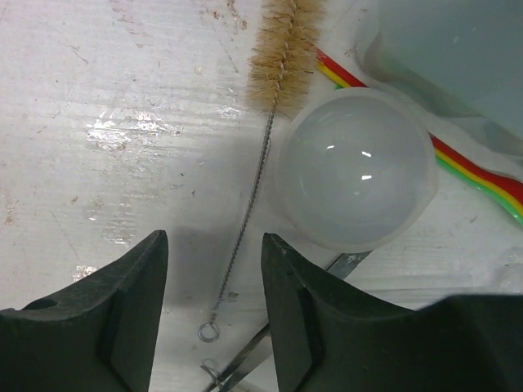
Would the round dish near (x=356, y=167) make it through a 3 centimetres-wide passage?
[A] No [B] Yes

[A]

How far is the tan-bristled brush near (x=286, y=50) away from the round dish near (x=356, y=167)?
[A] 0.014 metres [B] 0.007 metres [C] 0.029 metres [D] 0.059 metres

[D]

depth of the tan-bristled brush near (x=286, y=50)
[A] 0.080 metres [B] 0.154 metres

[B]

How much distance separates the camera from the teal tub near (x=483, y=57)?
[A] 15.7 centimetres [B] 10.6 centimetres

[A]

